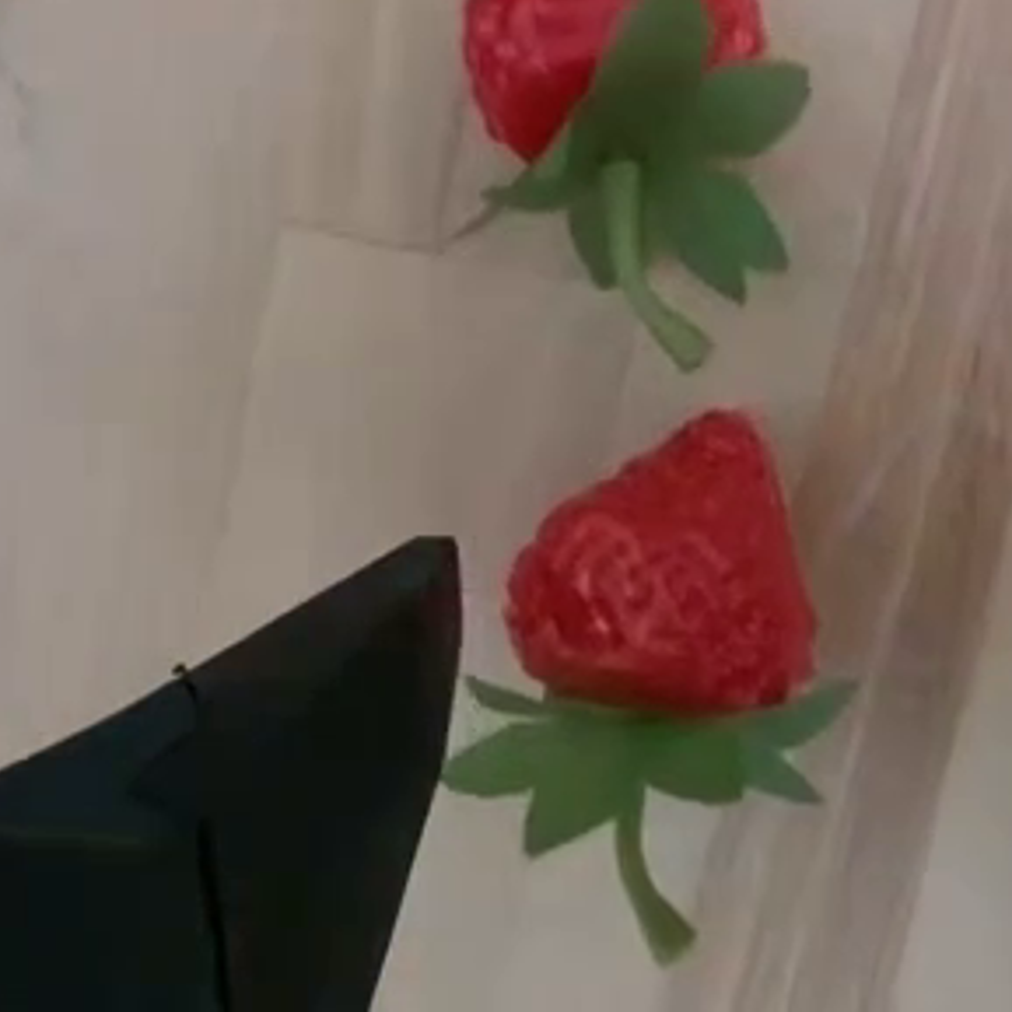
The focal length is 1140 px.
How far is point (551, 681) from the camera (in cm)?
11.2
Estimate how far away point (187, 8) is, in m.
0.142
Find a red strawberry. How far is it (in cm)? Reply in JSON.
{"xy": [656, 611], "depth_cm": 10.7}
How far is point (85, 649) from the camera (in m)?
0.150
